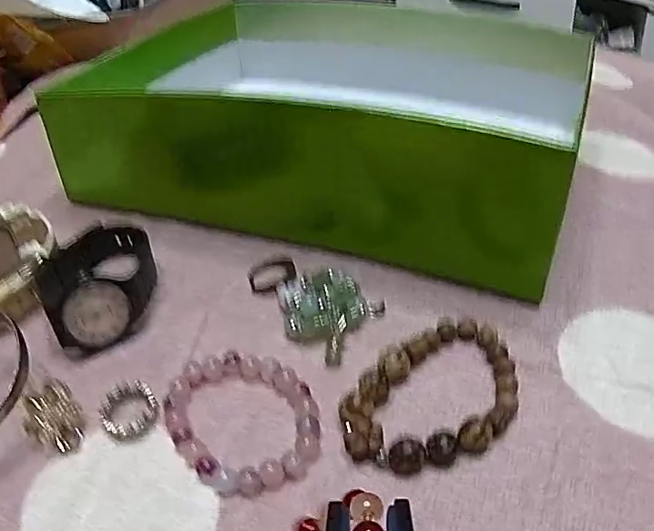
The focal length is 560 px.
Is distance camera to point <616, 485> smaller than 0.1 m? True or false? False.
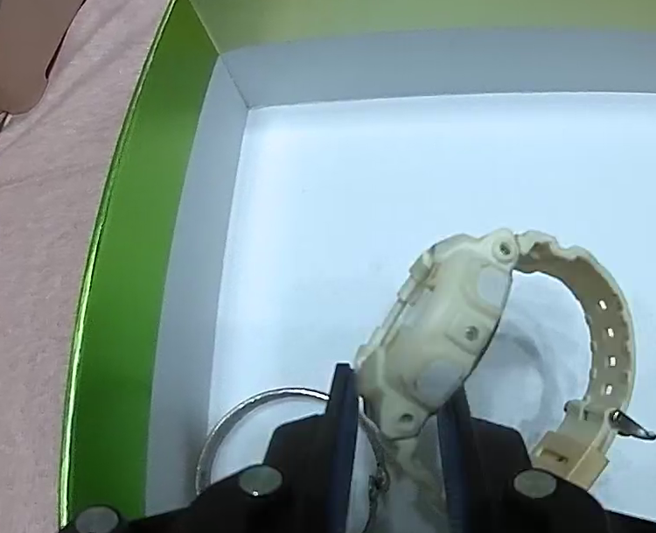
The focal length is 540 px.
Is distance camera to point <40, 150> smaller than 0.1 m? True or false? False.
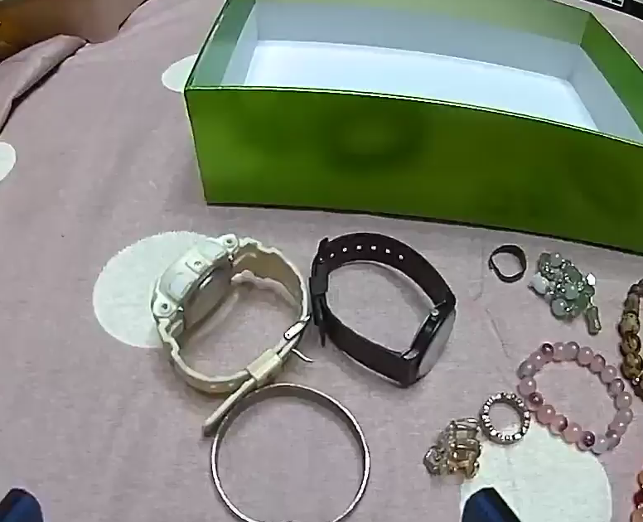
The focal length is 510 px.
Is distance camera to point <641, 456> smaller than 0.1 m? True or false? False.
